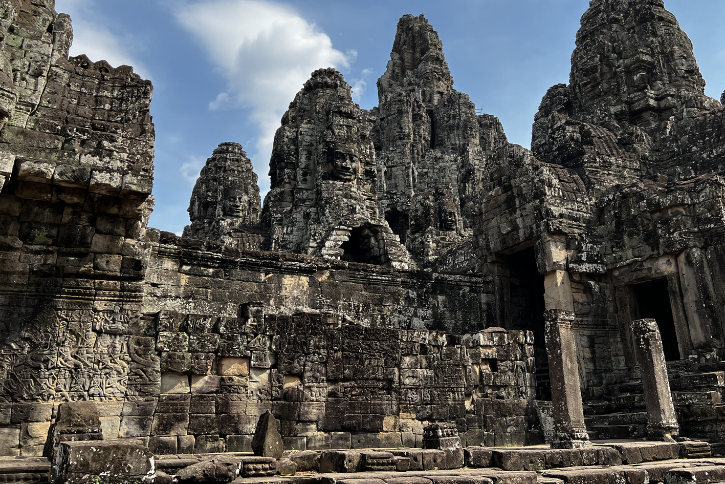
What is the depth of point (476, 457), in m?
6.934
